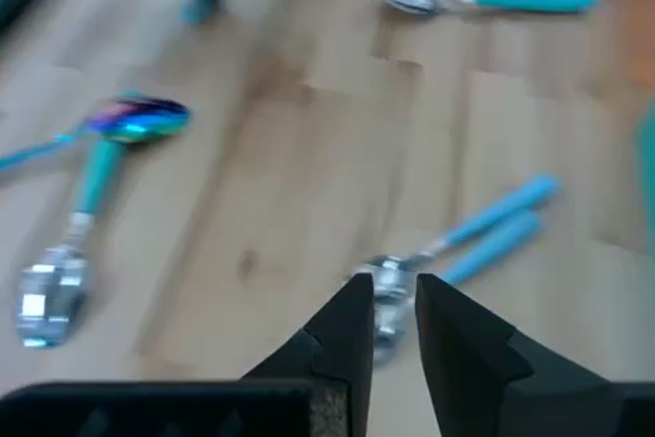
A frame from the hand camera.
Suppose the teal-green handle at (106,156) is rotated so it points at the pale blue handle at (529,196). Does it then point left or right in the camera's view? right
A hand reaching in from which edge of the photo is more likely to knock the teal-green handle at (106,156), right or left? left
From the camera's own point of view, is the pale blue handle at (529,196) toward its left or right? right
